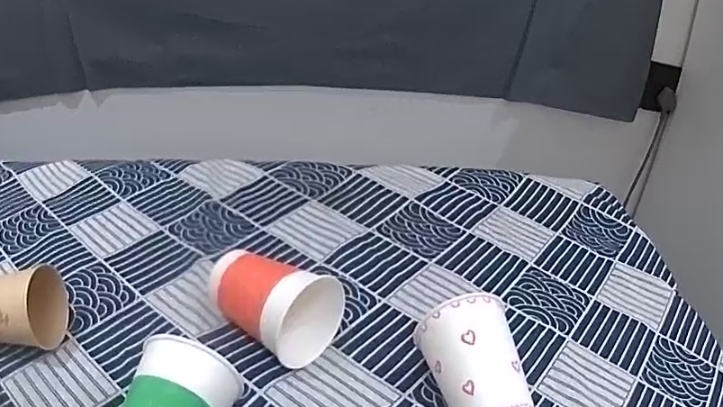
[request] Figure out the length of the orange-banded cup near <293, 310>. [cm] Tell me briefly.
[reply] Maybe 10.4 centimeters.
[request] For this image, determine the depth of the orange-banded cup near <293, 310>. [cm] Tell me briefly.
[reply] Maybe 39.8 centimeters.
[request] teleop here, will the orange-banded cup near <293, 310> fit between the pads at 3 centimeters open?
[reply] no
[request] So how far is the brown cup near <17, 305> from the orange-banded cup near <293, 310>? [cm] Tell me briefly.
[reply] 21.0 centimeters
